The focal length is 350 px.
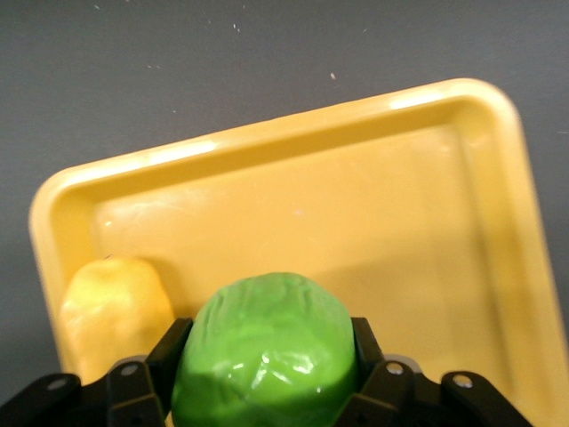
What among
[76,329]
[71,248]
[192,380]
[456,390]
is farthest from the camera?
[71,248]

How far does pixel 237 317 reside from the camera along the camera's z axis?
0.426ft

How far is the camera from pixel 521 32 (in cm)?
24.7

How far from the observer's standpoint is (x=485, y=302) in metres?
0.25

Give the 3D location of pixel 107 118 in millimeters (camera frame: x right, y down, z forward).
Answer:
(-135, -72, 257)

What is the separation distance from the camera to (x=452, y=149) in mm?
248

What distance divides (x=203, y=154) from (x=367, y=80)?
130 mm

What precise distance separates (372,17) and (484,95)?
9.8cm

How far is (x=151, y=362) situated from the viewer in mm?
119

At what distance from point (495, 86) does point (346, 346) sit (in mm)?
226

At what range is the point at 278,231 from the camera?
25.3 centimetres

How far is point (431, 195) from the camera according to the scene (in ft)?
0.82

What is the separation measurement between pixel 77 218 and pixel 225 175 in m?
0.11

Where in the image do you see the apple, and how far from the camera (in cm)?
(262,350), 11.9 cm

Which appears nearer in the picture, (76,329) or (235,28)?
(76,329)

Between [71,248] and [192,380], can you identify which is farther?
[71,248]

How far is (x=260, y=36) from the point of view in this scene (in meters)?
0.25

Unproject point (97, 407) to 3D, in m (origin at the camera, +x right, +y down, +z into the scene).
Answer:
(-0.057, 0.058, 0.103)
